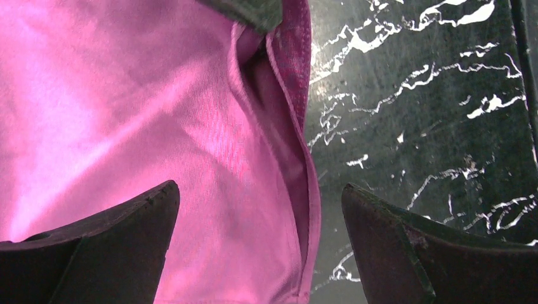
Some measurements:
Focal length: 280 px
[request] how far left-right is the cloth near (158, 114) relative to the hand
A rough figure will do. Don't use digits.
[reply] Left: seven centimetres
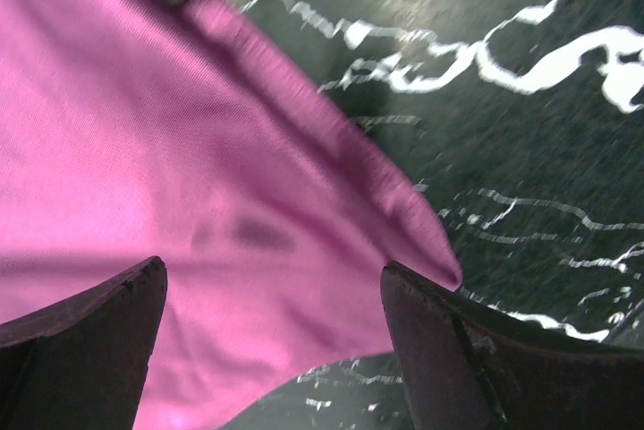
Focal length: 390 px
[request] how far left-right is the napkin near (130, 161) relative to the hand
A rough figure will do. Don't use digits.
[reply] Left: six centimetres
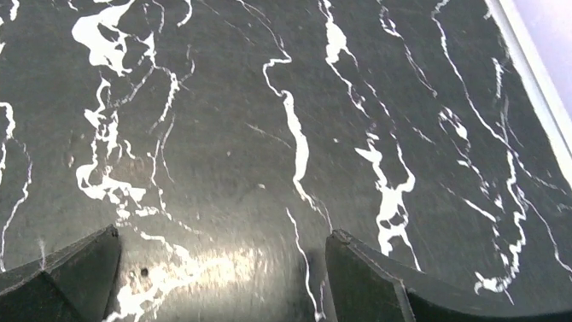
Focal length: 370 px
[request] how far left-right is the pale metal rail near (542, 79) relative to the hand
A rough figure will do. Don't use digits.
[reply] Right: twenty centimetres
